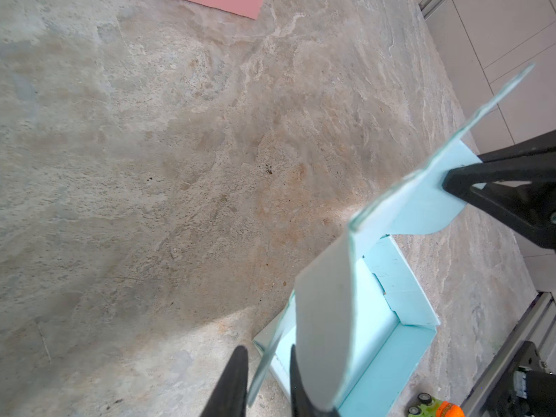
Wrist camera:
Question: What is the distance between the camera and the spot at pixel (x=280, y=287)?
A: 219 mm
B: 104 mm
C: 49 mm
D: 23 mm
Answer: A

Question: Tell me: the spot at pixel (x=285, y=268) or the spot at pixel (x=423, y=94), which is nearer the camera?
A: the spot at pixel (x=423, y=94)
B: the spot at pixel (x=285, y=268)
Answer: B

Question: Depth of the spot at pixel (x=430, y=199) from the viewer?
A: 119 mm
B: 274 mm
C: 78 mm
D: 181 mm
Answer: D

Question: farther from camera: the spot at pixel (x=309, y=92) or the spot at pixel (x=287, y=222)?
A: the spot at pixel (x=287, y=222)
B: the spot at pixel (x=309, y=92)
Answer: B

